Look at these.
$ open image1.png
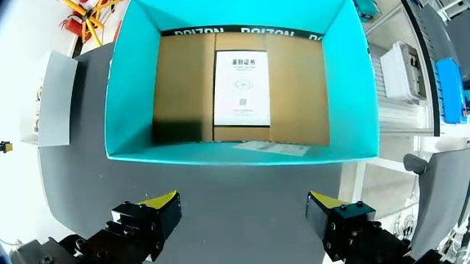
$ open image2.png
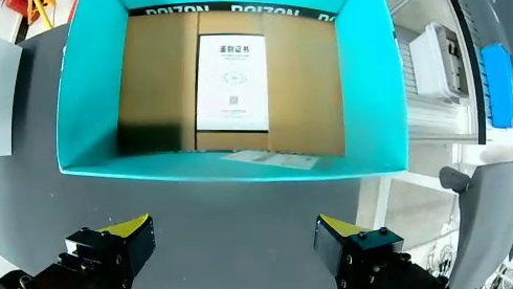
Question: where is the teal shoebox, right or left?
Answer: left

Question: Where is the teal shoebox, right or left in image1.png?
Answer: left

